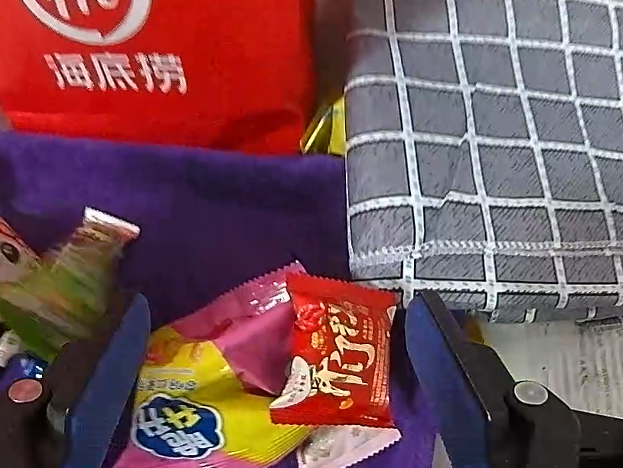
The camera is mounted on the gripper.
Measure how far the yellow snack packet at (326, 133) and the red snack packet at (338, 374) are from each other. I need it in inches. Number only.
6.3
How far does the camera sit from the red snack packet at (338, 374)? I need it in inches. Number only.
6.8
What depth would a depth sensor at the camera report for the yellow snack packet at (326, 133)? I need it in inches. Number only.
11.6
